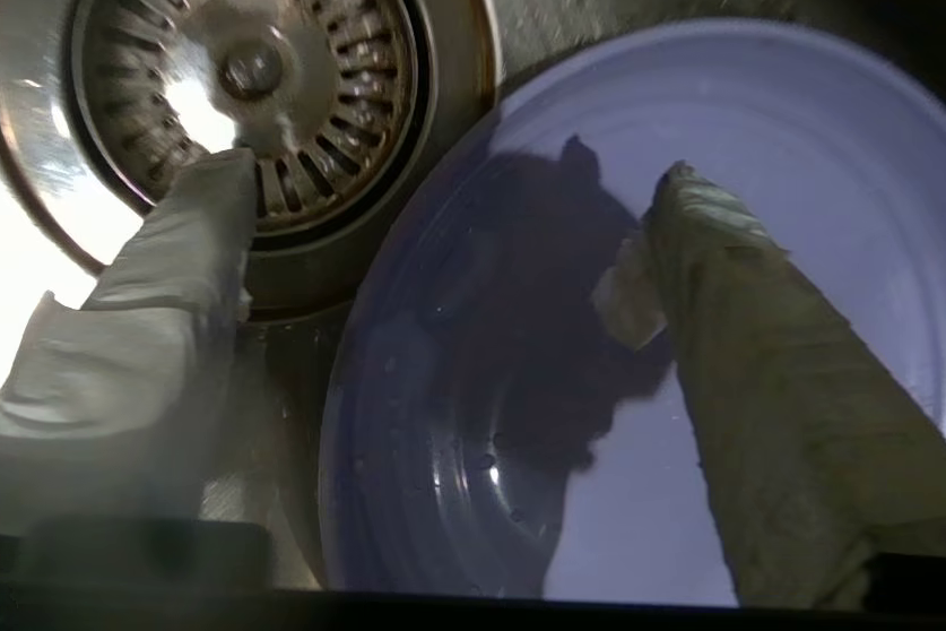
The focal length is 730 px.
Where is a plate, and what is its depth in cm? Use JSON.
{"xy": [513, 487], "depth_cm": 19.1}
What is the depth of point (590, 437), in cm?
19.6
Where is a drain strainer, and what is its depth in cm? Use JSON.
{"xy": [242, 44], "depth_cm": 18.1}
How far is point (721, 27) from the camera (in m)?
0.19
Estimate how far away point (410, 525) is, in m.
0.18
